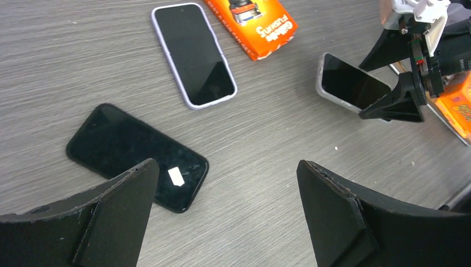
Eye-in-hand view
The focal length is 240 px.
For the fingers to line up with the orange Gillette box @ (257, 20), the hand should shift 3.8 centimeters right.
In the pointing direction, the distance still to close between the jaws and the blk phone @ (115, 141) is 8.9 centimeters.
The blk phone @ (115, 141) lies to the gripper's left.
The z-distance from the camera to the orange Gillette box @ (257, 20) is 37.1 centimeters.
